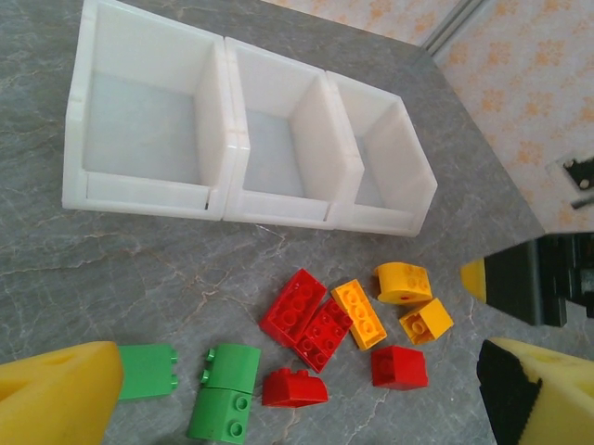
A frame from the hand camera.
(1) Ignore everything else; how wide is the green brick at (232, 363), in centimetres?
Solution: 3.9 centimetres
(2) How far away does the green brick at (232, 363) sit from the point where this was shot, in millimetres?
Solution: 264 millimetres
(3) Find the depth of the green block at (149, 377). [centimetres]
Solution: 23.0 centimetres
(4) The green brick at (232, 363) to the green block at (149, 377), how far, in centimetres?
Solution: 5.8 centimetres
